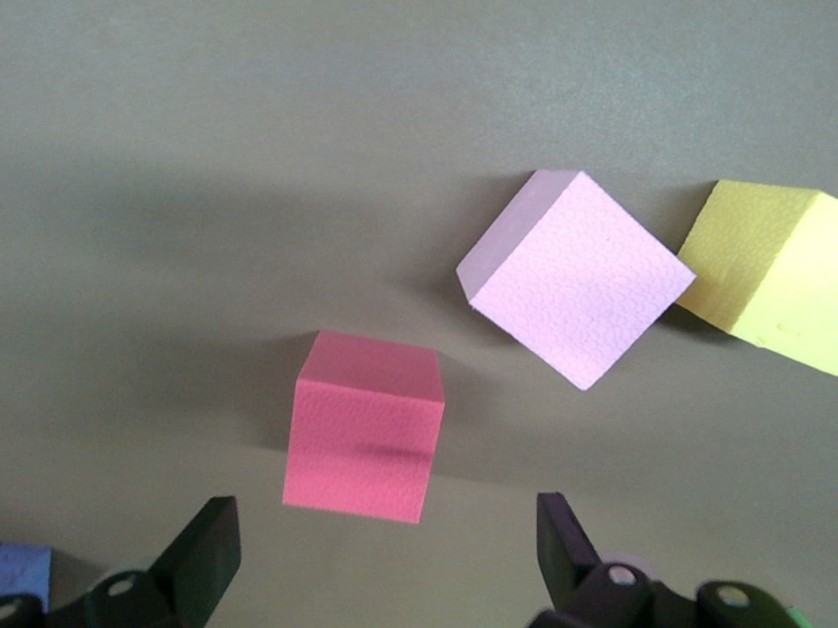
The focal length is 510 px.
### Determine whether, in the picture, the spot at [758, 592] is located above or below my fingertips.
Below

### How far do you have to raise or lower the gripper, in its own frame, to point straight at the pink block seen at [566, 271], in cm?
Up: 7.3 cm

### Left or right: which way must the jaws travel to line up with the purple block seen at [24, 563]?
Left

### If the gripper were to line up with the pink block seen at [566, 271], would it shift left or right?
Right

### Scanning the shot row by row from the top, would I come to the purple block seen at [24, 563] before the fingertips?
No

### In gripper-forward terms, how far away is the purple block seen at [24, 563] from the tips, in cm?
10.5 cm

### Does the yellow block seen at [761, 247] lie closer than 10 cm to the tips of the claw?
No

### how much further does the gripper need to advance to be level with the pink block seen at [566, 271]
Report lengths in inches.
1.0 in

